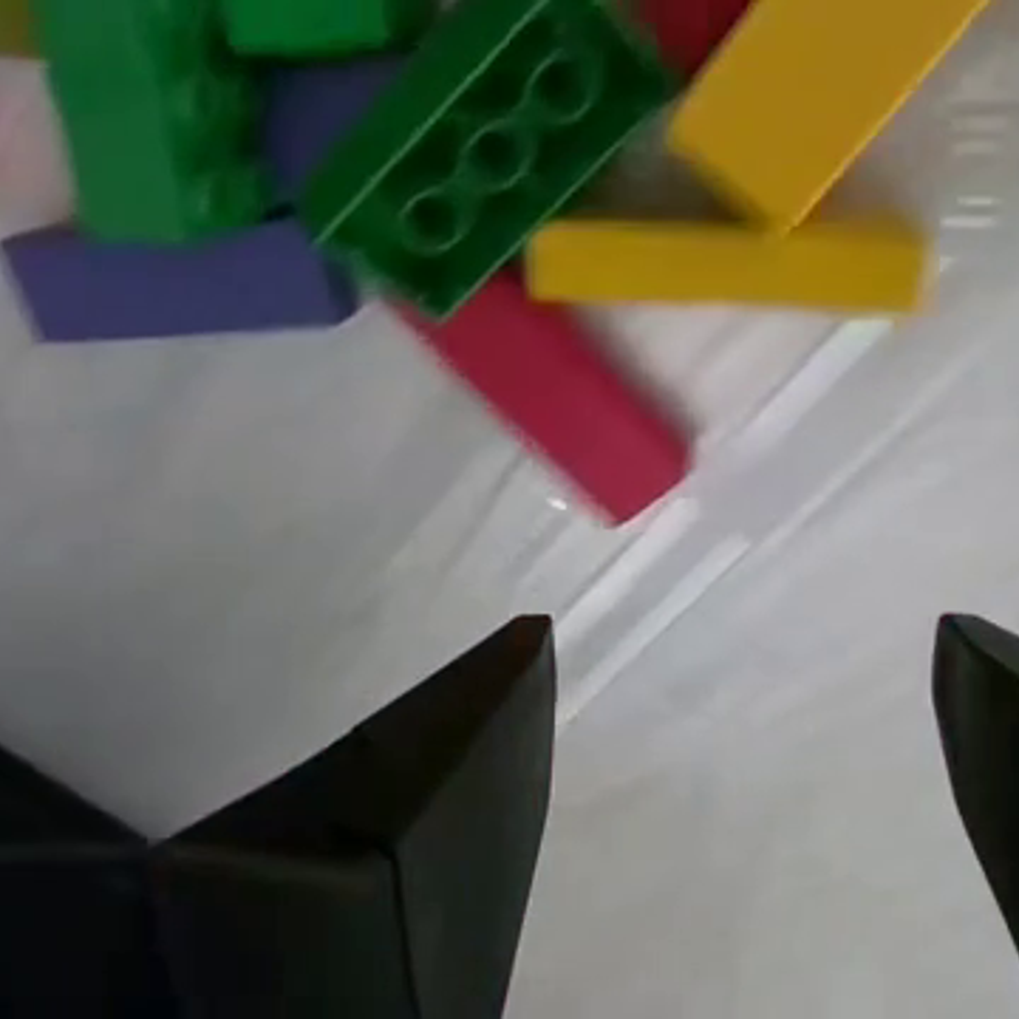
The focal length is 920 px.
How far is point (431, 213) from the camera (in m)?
0.170
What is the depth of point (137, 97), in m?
0.156
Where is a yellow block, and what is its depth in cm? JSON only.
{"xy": [844, 267], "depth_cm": 17.4}
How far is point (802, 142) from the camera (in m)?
0.161
